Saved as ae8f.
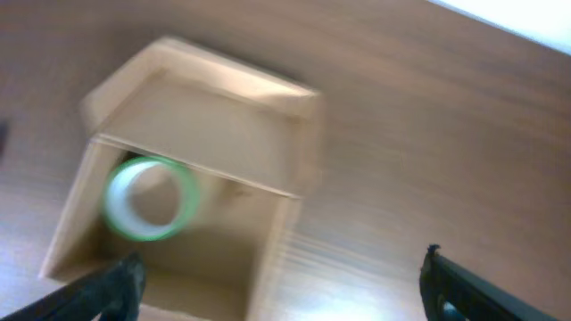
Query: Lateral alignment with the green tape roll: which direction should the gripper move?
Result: left
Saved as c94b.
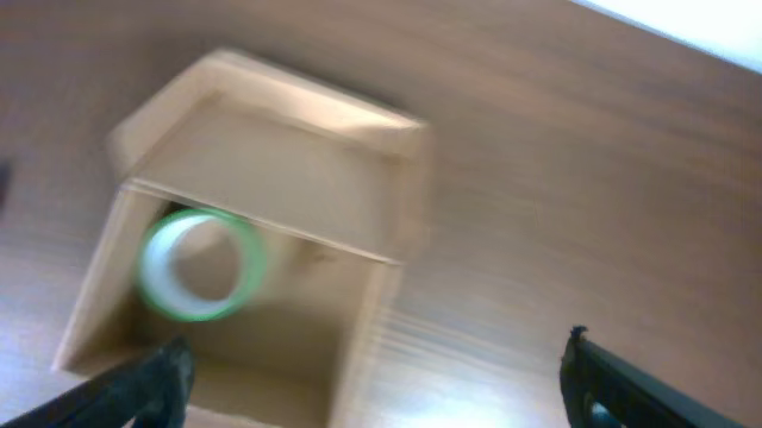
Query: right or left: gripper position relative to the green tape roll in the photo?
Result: right
